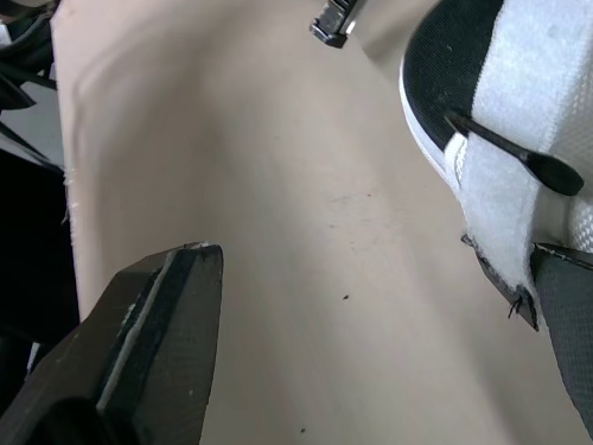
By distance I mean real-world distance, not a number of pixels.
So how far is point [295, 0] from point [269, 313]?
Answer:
15.6 cm
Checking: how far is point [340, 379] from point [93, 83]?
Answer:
26.3 cm
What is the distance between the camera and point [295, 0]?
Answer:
22.8 cm
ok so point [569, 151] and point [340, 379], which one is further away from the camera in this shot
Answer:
point [340, 379]
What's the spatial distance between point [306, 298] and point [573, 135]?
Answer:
10.1 cm
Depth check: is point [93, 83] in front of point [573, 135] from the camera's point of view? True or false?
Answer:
false
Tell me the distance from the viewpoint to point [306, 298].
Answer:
15.9 cm
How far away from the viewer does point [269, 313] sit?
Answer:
16.5 cm
